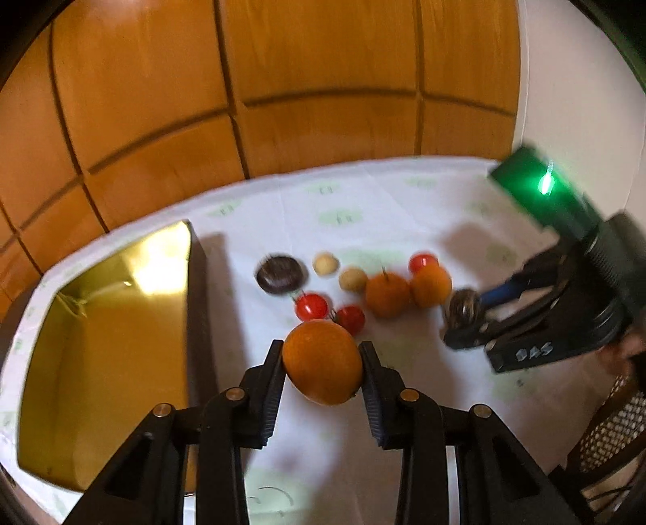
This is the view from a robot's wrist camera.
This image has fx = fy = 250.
Query: I want to know how far the spot at pixel (516,257) is from the spot at pixel (159,325). I need it in mm.
Result: 439 millimetres
Query: Need the closer of the spot at pixel (516,384) and the spot at pixel (125,202) to the camera.
Result: The spot at pixel (516,384)
Query: I need to know: is the spot at pixel (433,288) nearer the camera than the spot at pixel (269,401) is? Answer yes or no.
Result: No
Query: Determine whether the spot at pixel (159,325) is positioned at a distance of less than 100 millimetres from the camera. Answer yes or no.
Result: No
Query: Range to the spot at pixel (516,257)? I need it in mm.
Result: 254 millimetres
Query: Where along the depth axis is the spot at pixel (446,223), counting from the camera? I need it in mm.
Result: 310 millimetres
Query: The spot at pixel (516,384) to the spot at pixel (433,288), how far? I need it in mm.
Result: 115 millimetres
